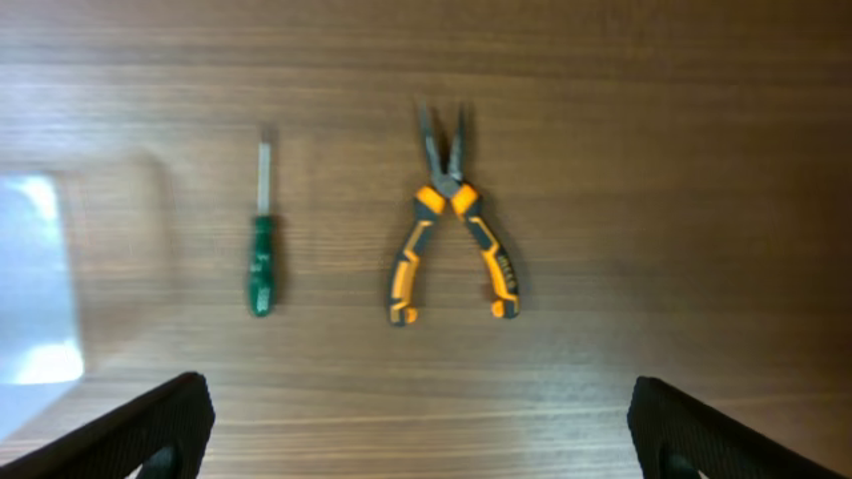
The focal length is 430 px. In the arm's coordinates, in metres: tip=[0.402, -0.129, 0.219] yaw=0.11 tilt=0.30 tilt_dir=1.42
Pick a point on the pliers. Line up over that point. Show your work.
Pliers: at (465, 202)
Where the gripper would land: (399, 245)
Error right in the image: about 0.046 m
Error up in the image: about 0.030 m
Image right, in the arm's axes = (cos(yaw), sin(yaw)) = (cos(0.11), sin(0.11)) = (0.994, 0.110)
Image up, in the arm's axes = (-sin(yaw), cos(yaw)) = (-0.110, 0.994)
Move = error right * image right + error up * image up = 0.046 * (0.994, 0.110) + 0.030 * (-0.110, 0.994) = (0.042, 0.035) m
New position = tip + move = (0.402, -0.129) + (0.042, 0.035) = (0.444, -0.094) m
Distance to move = sqrt(0.042^2 + 0.035^2) = 0.055 m
Lined up before moving (within 0.02 m)? 0.055 >= 0.02, so no
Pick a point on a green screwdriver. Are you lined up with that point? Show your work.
Green screwdriver: at (261, 260)
Where the gripper would land: (399, 245)
Error right in the image: about -0.098 m
Error up in the image: about -0.010 m
Image right, in the arm's axes = (cos(yaw), sin(yaw)) = (cos(0.11), sin(0.11)) = (0.994, 0.110)
Image up, in the arm's axes = (-sin(yaw), cos(yaw)) = (-0.110, 0.994)
Move = error right * image right + error up * image up = -0.098 * (0.994, 0.110) + (-0.010) * (-0.110, 0.994) = (-0.096, -0.021) m
New position = tip + move = (0.402, -0.129) + (-0.096, -0.021) = (0.306, -0.150) m
Distance to move = sqrt((-0.096)^2 + (-0.021)^2) = 0.098 m
Lined up (within 0.02 m)? 0.098 >= 0.02, so no
